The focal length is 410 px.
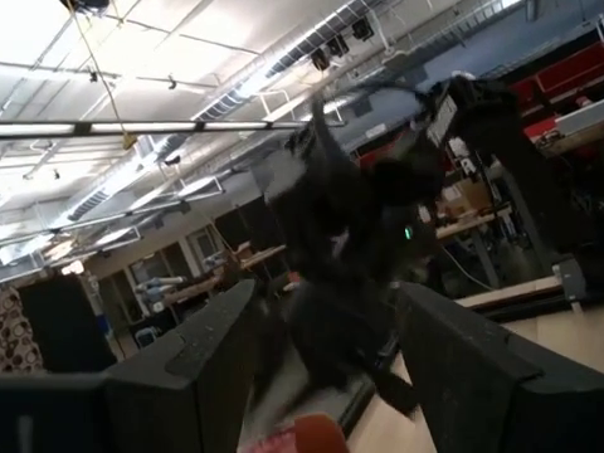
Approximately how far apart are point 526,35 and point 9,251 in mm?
6948

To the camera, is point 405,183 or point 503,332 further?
point 405,183

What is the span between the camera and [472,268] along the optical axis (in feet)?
11.064

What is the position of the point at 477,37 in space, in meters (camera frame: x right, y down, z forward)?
(2.112, -2.280, 4.918)

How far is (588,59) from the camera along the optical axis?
11.964ft

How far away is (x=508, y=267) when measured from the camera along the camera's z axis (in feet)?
10.232

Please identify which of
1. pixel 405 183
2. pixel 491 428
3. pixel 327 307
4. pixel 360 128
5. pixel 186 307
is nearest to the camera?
pixel 491 428

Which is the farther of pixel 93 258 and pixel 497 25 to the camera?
pixel 93 258

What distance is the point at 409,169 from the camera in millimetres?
341

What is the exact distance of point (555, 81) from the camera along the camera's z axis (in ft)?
11.918

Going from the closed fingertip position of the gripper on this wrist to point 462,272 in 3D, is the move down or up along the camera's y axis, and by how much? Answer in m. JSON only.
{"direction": "down", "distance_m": 0.366}

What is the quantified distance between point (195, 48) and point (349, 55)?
1866mm

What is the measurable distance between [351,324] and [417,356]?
0.591 ft

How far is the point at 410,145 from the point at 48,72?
419.0cm

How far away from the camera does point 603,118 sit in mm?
2363

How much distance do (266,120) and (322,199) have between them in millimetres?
5251

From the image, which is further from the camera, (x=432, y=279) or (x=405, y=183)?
(x=432, y=279)

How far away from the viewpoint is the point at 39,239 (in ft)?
17.998

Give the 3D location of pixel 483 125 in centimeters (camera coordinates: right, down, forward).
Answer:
(23.7, -13.2, 53.3)

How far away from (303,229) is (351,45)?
5.059 metres

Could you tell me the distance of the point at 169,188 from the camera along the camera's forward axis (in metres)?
5.791

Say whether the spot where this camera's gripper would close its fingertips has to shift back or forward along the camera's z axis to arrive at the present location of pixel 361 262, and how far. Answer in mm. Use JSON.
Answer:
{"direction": "forward", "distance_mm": 214}

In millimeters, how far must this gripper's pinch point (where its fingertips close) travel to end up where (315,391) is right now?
221

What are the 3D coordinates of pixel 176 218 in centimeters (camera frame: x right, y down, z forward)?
(-180.3, -11.6, 583.8)

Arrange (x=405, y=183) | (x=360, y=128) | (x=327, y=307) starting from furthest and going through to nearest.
1. (x=360, y=128)
2. (x=405, y=183)
3. (x=327, y=307)

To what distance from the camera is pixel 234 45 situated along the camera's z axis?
4.301 metres

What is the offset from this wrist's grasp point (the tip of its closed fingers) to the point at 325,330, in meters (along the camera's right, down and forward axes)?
(0.007, 0.049, 0.163)
